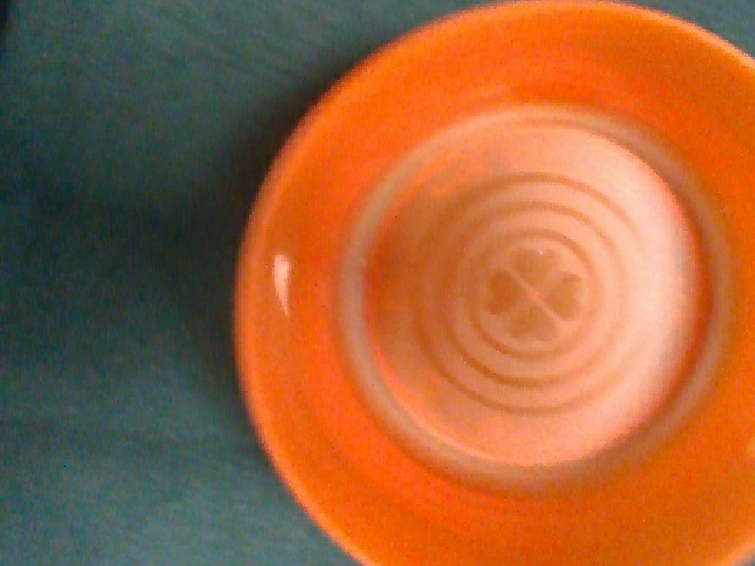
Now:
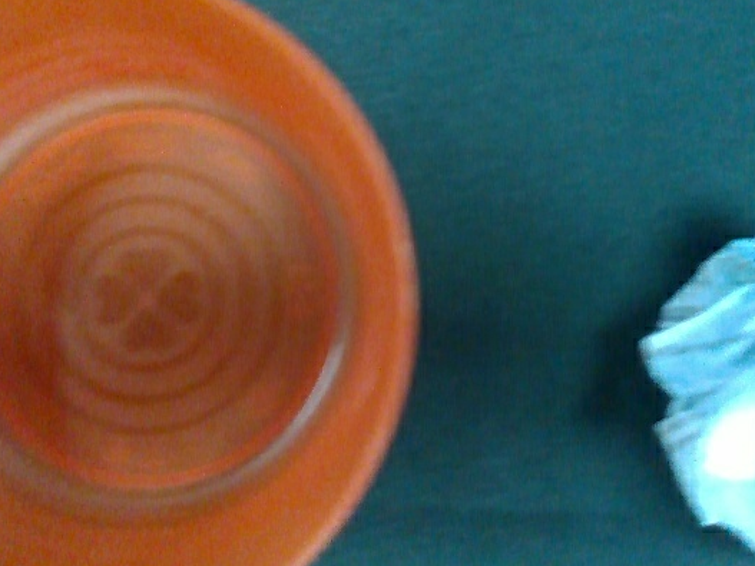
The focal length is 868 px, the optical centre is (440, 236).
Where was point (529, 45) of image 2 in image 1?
out of view
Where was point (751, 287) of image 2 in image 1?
out of view
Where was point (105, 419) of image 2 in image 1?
[488, 399]
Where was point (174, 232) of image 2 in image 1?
[561, 236]
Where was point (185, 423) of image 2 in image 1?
[559, 409]
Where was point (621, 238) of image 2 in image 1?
out of view
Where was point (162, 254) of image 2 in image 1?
[549, 255]
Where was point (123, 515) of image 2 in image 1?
[504, 487]
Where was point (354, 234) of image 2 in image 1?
[748, 253]
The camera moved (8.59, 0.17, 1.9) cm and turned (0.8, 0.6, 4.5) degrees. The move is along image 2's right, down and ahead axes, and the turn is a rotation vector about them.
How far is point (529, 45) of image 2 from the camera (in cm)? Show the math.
Same point in image 1: out of view, so can't triangulate
Depth by eye ≈ 19.4 cm
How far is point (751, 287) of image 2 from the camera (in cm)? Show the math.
Same point in image 1: out of view, so can't triangulate
Depth by eye ≈ 17.4 cm
